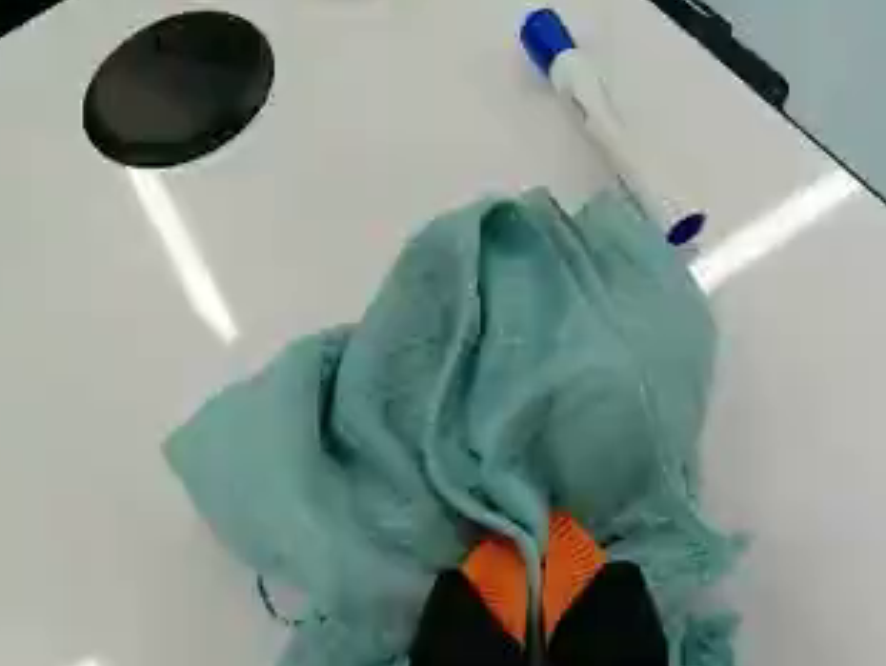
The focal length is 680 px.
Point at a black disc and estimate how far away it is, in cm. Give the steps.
Position in the image: (181, 87)
Endpoints: (90, 133), (266, 45)
Size in the image = √((266 − 90)² + (133 − 45)²) = 197 px
True size ≈ 8.8 cm
Depth = focal length × true size ÷ size in the image = 680 × 8.8 ÷ 197 = 30.4 cm
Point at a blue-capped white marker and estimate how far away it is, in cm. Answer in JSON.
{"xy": [550, 47], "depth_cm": 27.4}
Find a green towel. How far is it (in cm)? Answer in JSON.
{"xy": [524, 373], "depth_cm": 14.8}
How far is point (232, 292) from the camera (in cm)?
26.7
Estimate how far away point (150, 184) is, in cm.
29.0
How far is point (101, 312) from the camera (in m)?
0.271
